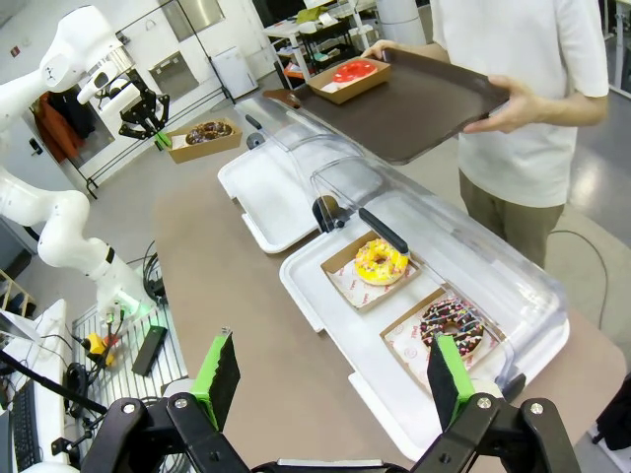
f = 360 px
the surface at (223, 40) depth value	356.3cm
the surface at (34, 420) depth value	73.0cm
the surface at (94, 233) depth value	298.6cm
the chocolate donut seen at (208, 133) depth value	66.9cm
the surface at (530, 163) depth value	61.9cm
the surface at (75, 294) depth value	245.2cm
